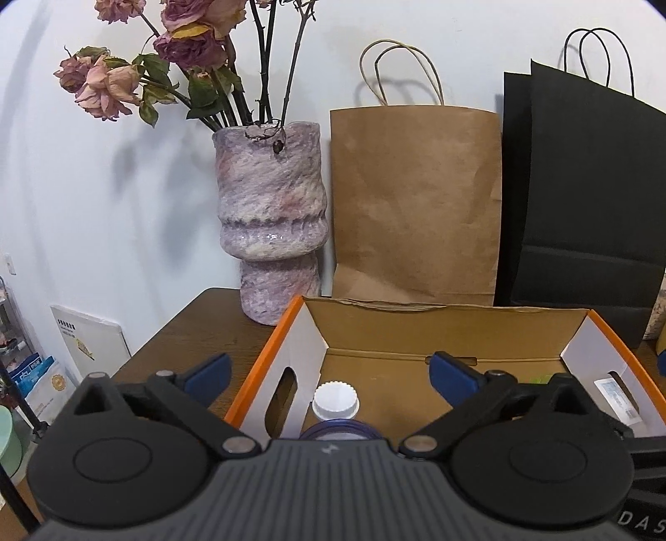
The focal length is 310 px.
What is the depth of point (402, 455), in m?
0.057
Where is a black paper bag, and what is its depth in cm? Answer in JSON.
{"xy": [583, 149], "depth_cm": 22.2}
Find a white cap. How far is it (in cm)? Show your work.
Location: (336, 400)
Edges: (312, 402), (357, 399)
Size in pixels = √((357 - 312)² + (402 - 399)²) = 45 px
Physical size ≈ 3.8 cm
Depth = focal length · physical size / size in pixels = 310 · 3.8 / 45 = 26.2 cm
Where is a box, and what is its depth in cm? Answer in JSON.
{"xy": [378, 348], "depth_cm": 31.8}
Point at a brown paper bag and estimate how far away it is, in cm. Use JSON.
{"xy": [417, 181], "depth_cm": 32.3}
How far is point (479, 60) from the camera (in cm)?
29.1
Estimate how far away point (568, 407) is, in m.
0.073
